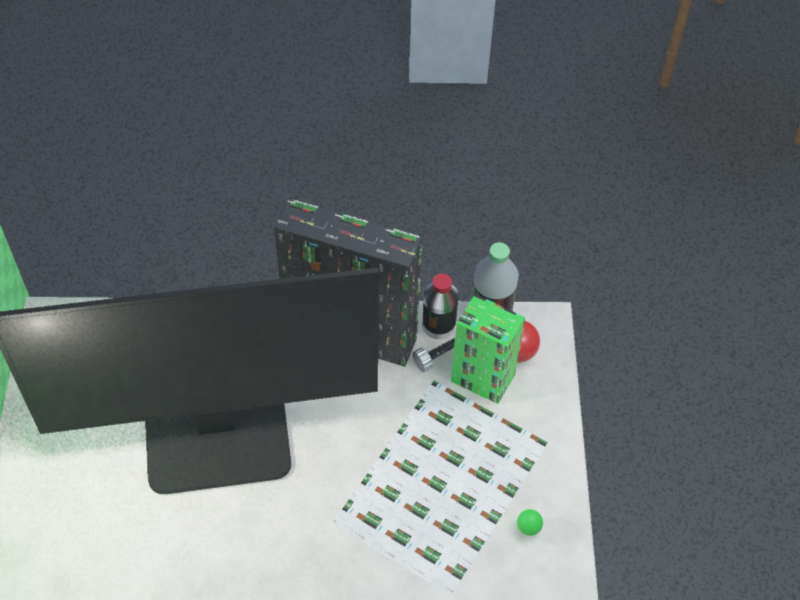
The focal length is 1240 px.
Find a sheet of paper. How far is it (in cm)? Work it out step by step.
Pixel: (440, 486)
Endpoints: (385, 448), (498, 519)
Size in pixels = √((498 - 385)² + (519 - 448)²) = 133 px
Actual size ≈ 20.7 cm
Depth = focal length × actual size / size in pixels = 1240 × 20.7 / 133 = 193.0 cm
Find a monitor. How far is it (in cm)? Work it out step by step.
Pixel: (199, 369)
Endpoints: (28, 409), (377, 368)
Size in pixels = √((377 - 28)² + (409 - 368)²) = 351 px
Actual size ≈ 50.5 cm
Depth = focal length × actual size / size in pixels = 1240 × 50.5 / 351 = 178.4 cm
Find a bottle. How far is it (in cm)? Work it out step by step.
Pixel: (440, 308)
Endpoints: (423, 305), (456, 308)
Size in pixels = √((456 - 423)² + (308 - 305)²) = 33 px
Actual size ≈ 5.4 cm
Depth = focal length × actual size / size in pixels = 1240 × 5.4 / 33 = 202.9 cm
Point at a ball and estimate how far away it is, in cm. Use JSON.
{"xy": [530, 522], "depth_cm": 182.7}
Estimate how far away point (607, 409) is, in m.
2.74
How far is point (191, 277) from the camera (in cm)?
292.2
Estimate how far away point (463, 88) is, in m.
3.28
